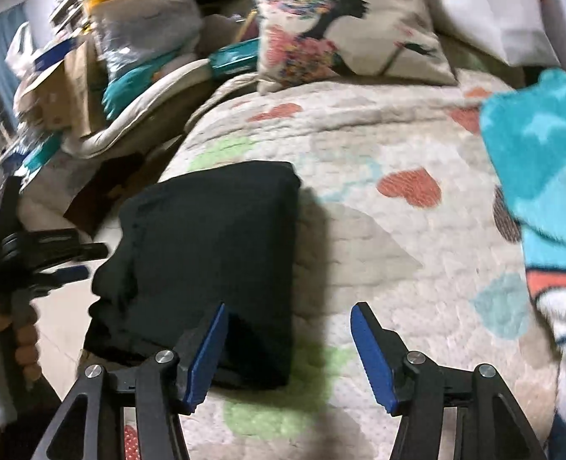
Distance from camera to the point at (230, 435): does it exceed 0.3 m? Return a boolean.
False
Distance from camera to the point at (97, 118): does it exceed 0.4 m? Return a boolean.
True
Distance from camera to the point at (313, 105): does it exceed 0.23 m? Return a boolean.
True
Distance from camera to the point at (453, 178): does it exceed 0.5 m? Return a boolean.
False
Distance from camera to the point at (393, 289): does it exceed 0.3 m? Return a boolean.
False
